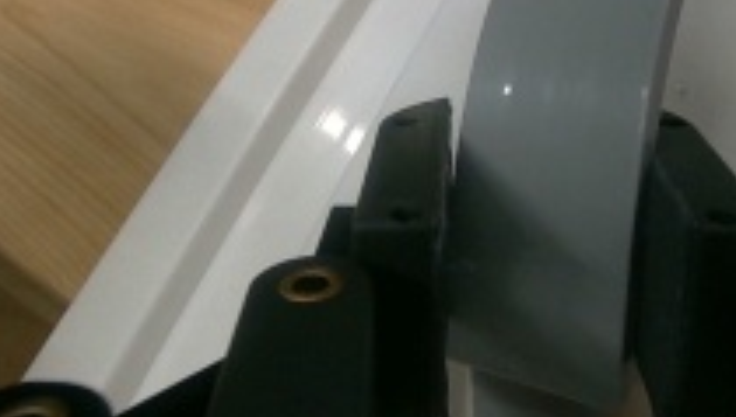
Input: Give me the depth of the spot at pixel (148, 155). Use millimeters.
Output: Roughly 231 millimeters.
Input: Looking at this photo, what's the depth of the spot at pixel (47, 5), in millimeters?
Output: It's 277 millimeters away.
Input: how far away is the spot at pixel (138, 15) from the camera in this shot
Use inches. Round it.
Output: That's 10 inches.
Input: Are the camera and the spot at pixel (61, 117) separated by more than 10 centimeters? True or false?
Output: true
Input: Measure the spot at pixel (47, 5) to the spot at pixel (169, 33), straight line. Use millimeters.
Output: About 56 millimeters, straight-line.
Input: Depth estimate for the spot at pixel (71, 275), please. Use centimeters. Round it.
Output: I'd estimate 22 centimeters.
